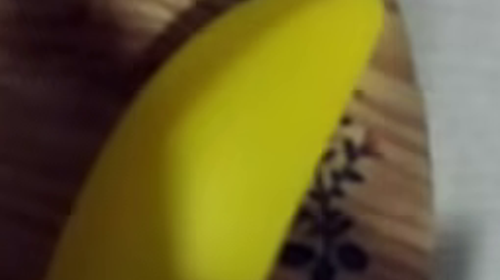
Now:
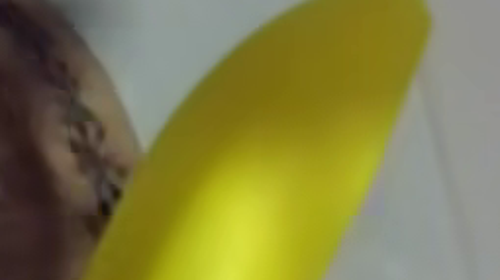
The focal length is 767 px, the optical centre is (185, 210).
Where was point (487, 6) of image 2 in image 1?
out of view
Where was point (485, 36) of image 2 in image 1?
out of view
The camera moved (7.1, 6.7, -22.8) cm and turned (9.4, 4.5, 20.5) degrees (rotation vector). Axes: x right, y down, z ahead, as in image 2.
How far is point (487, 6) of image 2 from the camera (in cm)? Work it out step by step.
In image 1: out of view, so can't triangulate
Depth ≈ 41.9 cm
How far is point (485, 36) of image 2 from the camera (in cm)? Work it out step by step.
In image 1: out of view, so can't triangulate
Depth ≈ 42.6 cm
